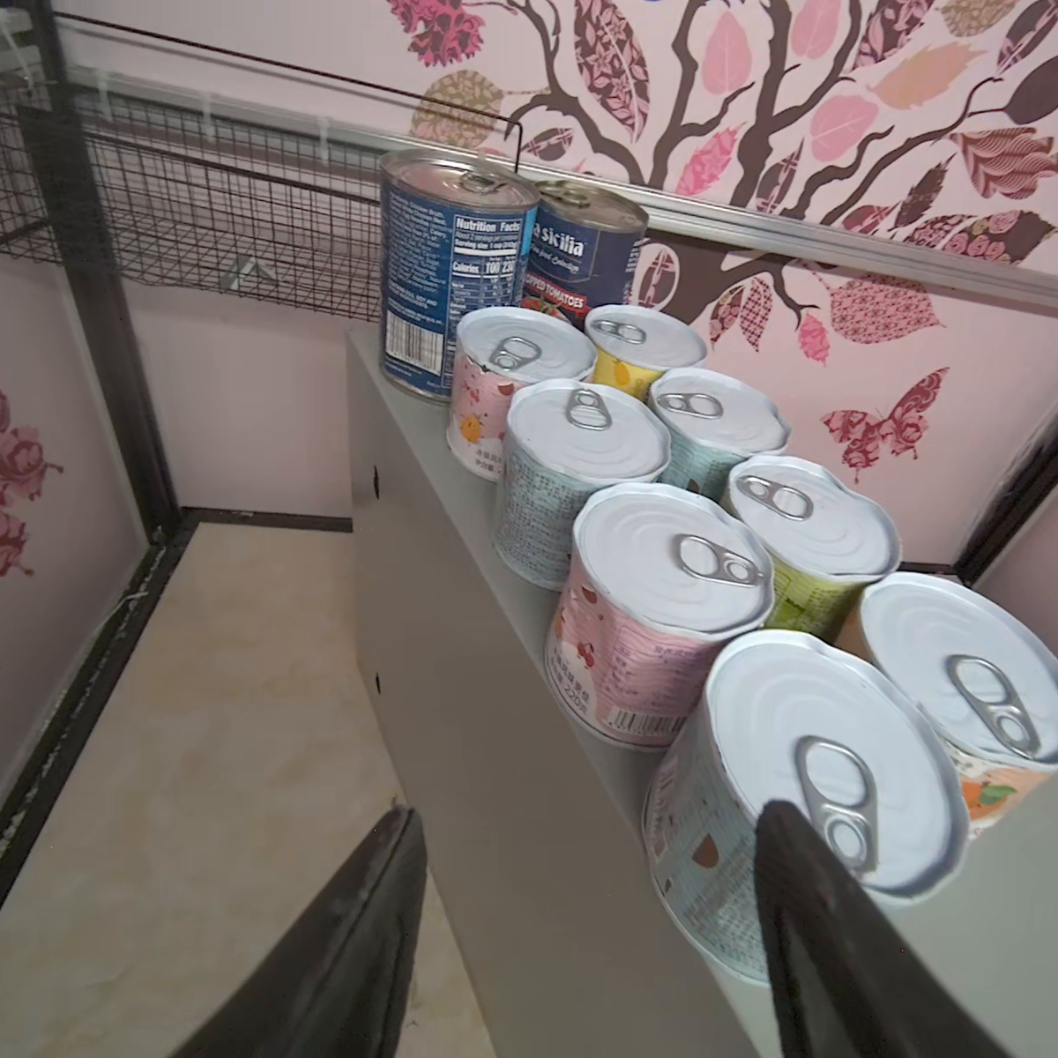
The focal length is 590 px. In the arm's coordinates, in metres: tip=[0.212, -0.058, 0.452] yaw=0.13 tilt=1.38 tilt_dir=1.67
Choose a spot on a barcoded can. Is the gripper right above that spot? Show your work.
Barcoded can: at (666, 589)
Where the gripper would land: (539, 946)
Gap right in the image ≈ 0.038 m
Gap up in the image ≈ 0.097 m
Image right, in the arm's axes = (cos(yaw), sin(yaw)) = (cos(0.13), sin(0.13)) = (0.992, 0.130)
Image up, in the arm's axes = (-sin(yaw), cos(yaw)) = (-0.130, 0.992)
Move = gap right × image right + gap up × image up = 0.038 × (0.992, 0.130) + 0.097 × (-0.130, 0.992) = (0.025, 0.101) m
New position = tip + move = (0.212, -0.058) + (0.025, 0.101) = (0.237, 0.043) m
Length of the move = √(0.025² + 0.101²) = 0.104 m
Lined up (within 0.02 m)? 0.104 ≥ 0.02, so no
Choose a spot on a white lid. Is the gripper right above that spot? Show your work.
White lid: at (924, 619)
Where the gripper would land: (539, 946)
Gap right in the image ≈ 0.135 m
Gap up in the image ≈ 0.102 m
Image right, in the arm's axes = (cos(yaw), sin(yaw)) = (cos(0.13), sin(0.13)) = (0.992, 0.130)
Image up, in the arm's axes = (-sin(yaw), cos(yaw)) = (-0.130, 0.992)
Move = gap right × image right + gap up × image up = 0.135 × (0.992, 0.130) + 0.102 × (-0.130, 0.992) = (0.121, 0.119) m
New position = tip + move = (0.212, -0.058) + (0.121, 0.119) = (0.333, 0.061) m
Length of the move = √(0.121² + 0.119²) = 0.170 m
Lined up (within 0.02 m)? 0.170 ≥ 0.02, so no
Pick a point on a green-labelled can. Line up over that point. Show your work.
Green-labelled can: at (830, 534)
Where the gripper would land: (539, 946)
Gap right in the image ≈ 0.113 m
Gap up in the image ≈ 0.142 m
Image right, in the arm's axes = (cos(yaw), sin(yaw)) = (cos(0.13), sin(0.13)) = (0.992, 0.130)
Image up, in the arm's axes = (-sin(yaw), cos(yaw)) = (-0.130, 0.992)
Move = gap right × image right + gap up × image up = 0.113 × (0.992, 0.130) + 0.142 × (-0.130, 0.992) = (0.094, 0.156) m
New position = tip + move = (0.212, -0.058) + (0.094, 0.156) = (0.306, 0.098) m
Length of the move = √(0.094² + 0.156²) = 0.182 m
Lined up already (within 0.02 m)? 0.182 ≥ 0.02, so no
